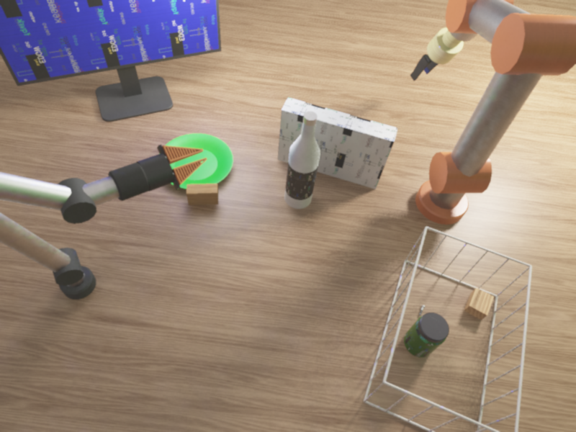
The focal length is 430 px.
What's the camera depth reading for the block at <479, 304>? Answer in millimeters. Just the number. 1016
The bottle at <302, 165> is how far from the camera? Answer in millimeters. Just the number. 1029
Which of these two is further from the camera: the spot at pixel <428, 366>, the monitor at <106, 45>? monitor at <106, 45>
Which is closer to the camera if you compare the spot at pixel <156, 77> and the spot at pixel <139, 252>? spot at pixel <139, 252>
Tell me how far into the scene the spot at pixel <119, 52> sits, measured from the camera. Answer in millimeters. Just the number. 1230
